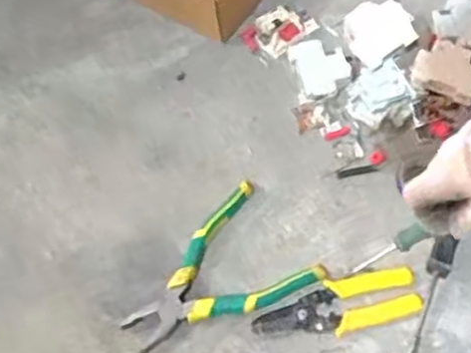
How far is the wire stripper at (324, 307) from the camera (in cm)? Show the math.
Edge pixels: (251, 325), (414, 284)
True size ≈ 16.6 cm
Size in pixels = sqrt((414 - 251)^2 + (325 - 284)^2) = 168 px
Focal length ≈ 670 px
Distance = focal length * true size / size in pixels = 670 * 16.6 / 168 = 66.2 cm
